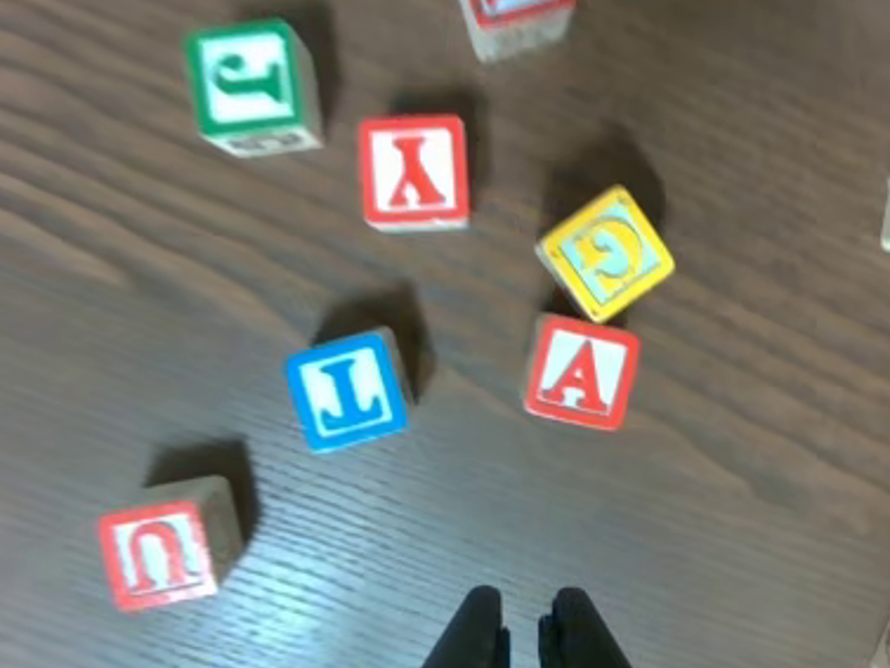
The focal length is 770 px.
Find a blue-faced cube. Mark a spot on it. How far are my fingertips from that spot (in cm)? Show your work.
Where the fingertips would meet: at (512, 631), depth: about 9.5 cm
Blue-faced cube: at (348, 388), depth: about 22.7 cm
Ahead = object depth - fingertip depth = 22.7 - 9.5 = 13.2 cm
Right of the fingertips: about -5.0 cm
Down from the fingertips: about -2.5 cm
Total distance = sqrt(ahead^2 + right^2 + down^2) = sqrt(13.2^2 + (-5.0)^2 + (-2.5)^2) = 14.3 cm
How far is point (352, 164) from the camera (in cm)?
25.1
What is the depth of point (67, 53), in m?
0.242
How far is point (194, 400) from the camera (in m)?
0.255
